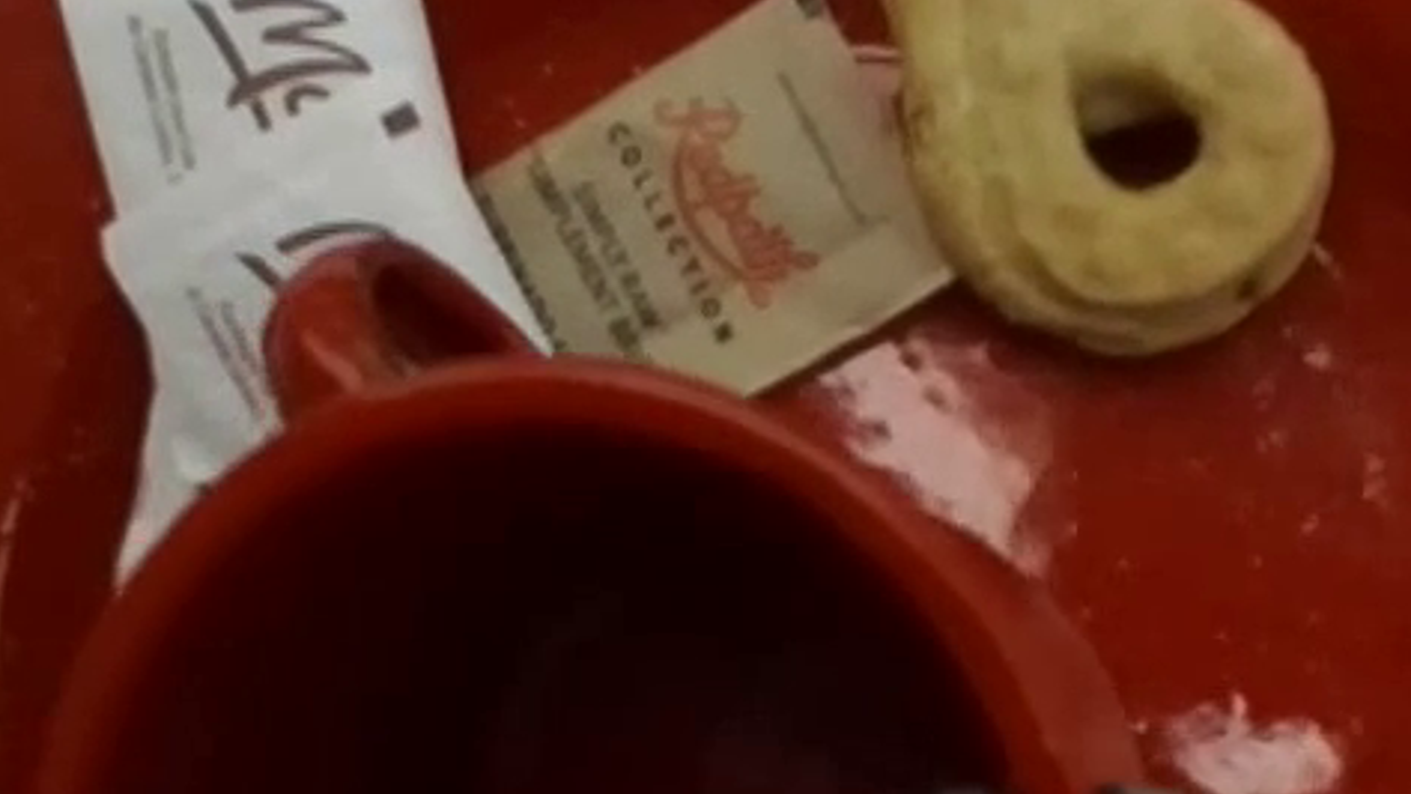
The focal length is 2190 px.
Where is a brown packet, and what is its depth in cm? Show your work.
Location: (708, 222)
Opposite edges: (635, 81), (811, 366)
Apparent size = √((811 - 635)² + (366 - 81)²) = 335 px
Real size ≈ 4.1 cm
Depth = focal length × real size / apparent size = 2190 × 4.1 / 335 = 26.8 cm
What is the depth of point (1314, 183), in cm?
23.7
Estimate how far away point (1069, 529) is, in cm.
25.3
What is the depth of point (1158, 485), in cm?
25.1
